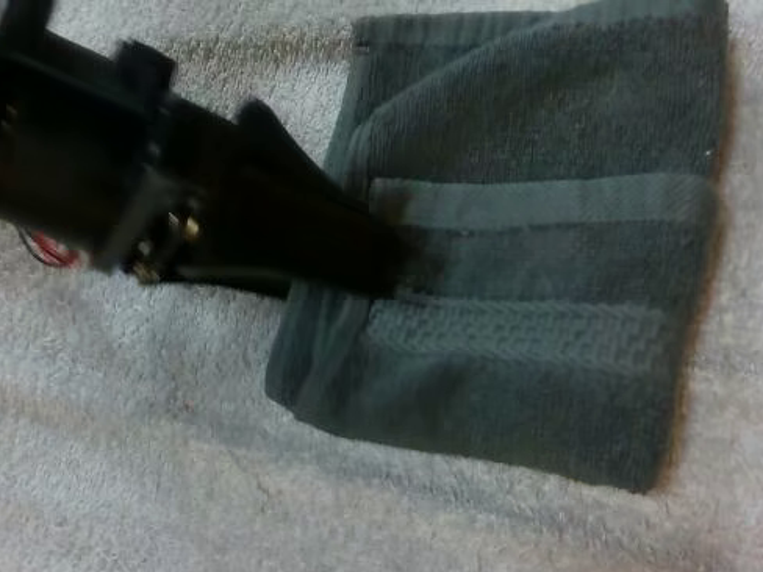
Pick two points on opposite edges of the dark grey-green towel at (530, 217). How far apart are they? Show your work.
Real span ≈ 14.0 cm
Edges: (340, 181), (707, 252)
Span in pixels = √((707 − 340)² + (252 − 181)²) = 374 px
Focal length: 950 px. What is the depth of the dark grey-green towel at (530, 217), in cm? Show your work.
Distance = focal length × real span / span in pixels = 950 × 14.0 / 374 = 35.6 cm
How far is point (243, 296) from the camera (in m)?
0.396
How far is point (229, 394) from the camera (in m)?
0.391
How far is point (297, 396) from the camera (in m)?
0.363
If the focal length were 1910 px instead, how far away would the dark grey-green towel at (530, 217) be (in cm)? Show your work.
Distance = focal length × real span / span in pixels = 1910 × 14.0 / 374 = 71.5 cm
